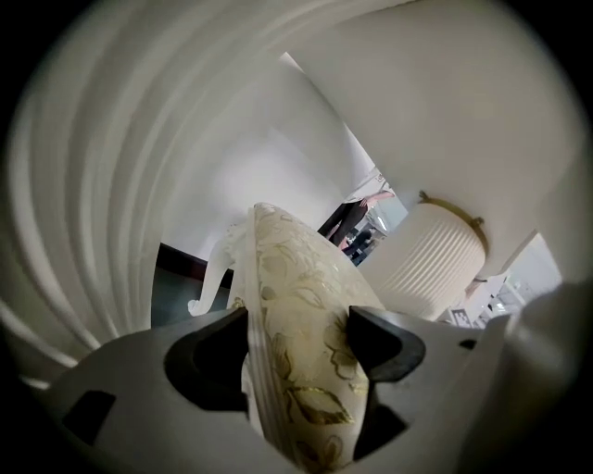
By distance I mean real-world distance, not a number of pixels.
What distance is there between point 407,219 and point 301,126? Reply in plain English.

Looks like 15.0 in.

how far away is point 182,180 from the camera in this shot
Reply in plain English.

Point 182,180 sits about 10.4 in away.

Would you say point 299,190 or point 218,211 is farther from the camera? Reply in plain English.

Point 299,190 is deeper.

